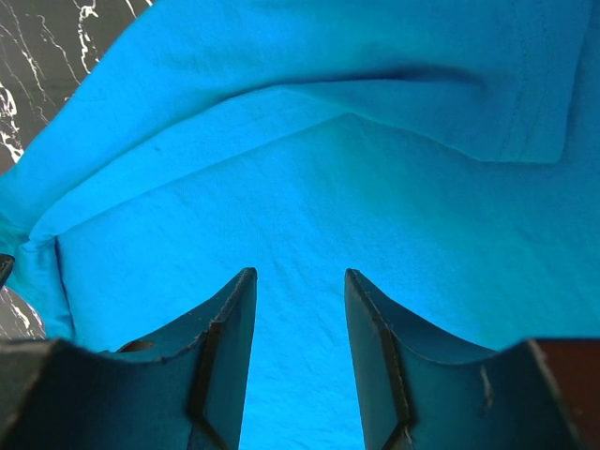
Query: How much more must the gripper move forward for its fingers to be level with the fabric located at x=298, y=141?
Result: 6.8 cm
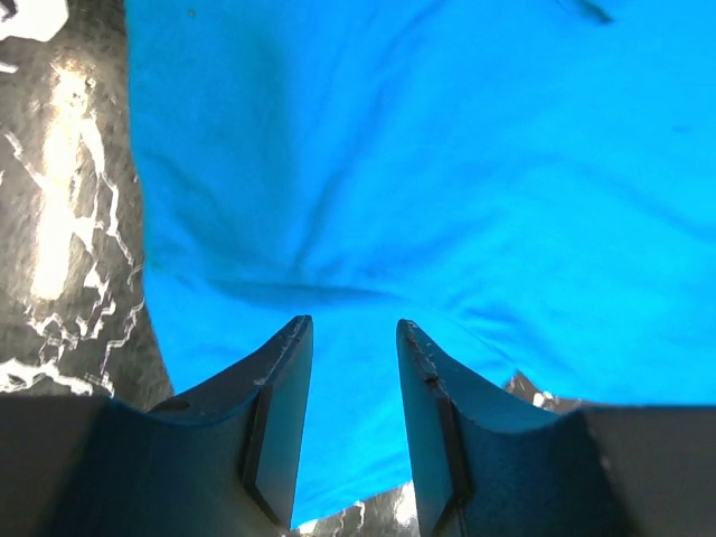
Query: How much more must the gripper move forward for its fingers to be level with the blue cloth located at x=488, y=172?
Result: 8.4 cm
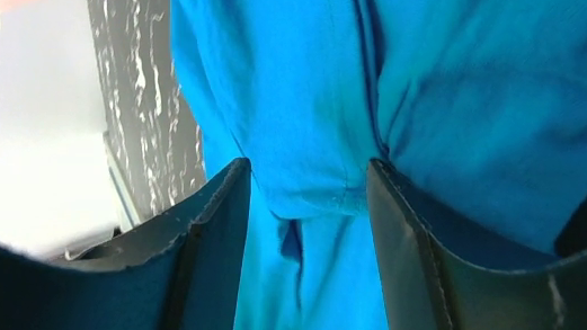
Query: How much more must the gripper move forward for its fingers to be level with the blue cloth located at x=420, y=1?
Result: 1.7 cm
